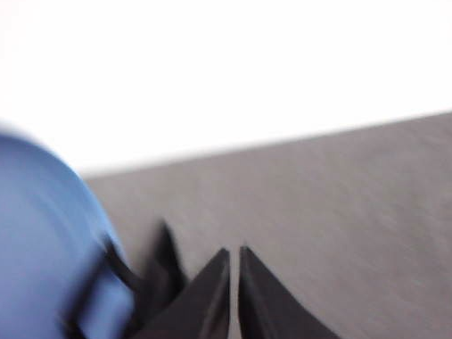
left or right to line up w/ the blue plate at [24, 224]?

Left.

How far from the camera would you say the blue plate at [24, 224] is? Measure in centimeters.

33.6 centimeters.

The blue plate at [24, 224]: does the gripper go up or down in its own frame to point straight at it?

Down.

